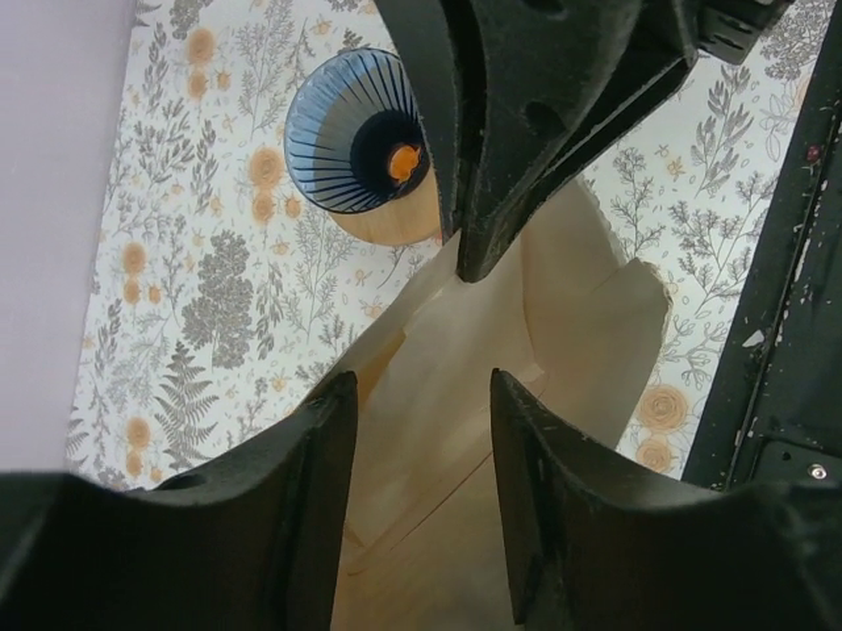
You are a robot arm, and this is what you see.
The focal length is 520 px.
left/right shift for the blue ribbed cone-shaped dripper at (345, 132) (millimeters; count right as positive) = -53
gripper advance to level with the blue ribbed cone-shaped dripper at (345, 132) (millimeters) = 233
